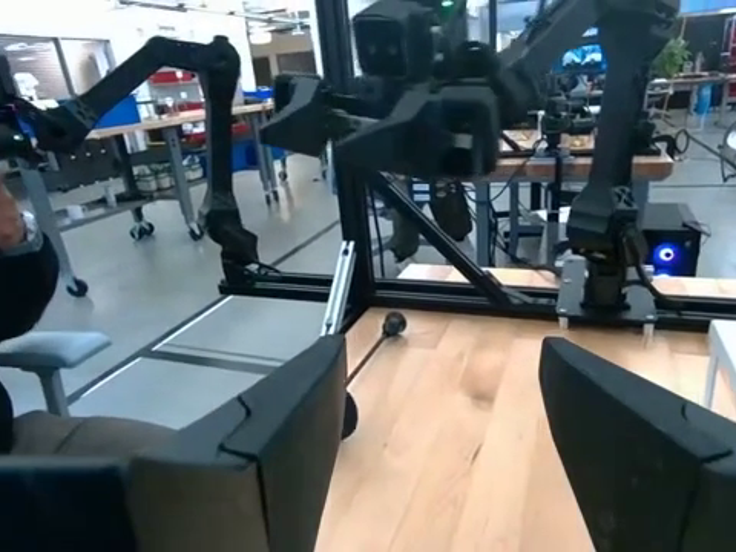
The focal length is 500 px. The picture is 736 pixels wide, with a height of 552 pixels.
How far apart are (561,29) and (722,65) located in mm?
5892

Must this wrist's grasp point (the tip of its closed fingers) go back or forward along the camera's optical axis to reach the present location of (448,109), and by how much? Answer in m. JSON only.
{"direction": "forward", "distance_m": 0.219}

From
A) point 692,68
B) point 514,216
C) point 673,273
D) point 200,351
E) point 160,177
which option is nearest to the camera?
point 673,273

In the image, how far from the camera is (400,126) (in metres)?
0.31

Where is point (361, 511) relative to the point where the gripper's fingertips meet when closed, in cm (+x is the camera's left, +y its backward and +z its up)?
(2.3, -30.5, -17.7)

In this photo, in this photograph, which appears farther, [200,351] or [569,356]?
[200,351]

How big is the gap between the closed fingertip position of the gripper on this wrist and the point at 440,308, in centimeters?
63.7

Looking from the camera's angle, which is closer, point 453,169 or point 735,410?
point 453,169

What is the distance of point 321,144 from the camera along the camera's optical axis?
376mm

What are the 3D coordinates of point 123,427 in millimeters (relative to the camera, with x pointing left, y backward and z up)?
(416, -880, -258)

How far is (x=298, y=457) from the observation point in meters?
0.07

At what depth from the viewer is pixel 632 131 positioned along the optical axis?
0.58 m

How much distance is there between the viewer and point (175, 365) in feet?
7.58

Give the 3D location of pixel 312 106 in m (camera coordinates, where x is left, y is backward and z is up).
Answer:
(0.039, -0.355, 0.120)

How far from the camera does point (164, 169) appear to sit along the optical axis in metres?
4.06

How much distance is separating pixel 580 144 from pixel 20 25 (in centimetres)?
497.9

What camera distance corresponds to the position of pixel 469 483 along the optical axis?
1.396 ft

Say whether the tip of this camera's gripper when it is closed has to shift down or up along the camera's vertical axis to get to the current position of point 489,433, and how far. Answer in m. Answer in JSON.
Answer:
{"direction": "down", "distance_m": 0.136}

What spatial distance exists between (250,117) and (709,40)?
4674 millimetres

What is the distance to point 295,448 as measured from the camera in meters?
0.07

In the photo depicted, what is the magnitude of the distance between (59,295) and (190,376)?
1663 mm

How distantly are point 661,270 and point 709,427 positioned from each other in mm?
2300

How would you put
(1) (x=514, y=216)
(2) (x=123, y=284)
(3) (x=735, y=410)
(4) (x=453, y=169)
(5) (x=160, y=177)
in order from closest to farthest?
(4) (x=453, y=169)
(3) (x=735, y=410)
(1) (x=514, y=216)
(2) (x=123, y=284)
(5) (x=160, y=177)

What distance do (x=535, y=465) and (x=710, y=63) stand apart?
6.04m

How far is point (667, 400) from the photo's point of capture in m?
0.07

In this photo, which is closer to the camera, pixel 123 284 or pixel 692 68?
pixel 123 284

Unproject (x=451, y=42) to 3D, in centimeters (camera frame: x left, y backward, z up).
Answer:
(-6.5, -38.1, 18.2)
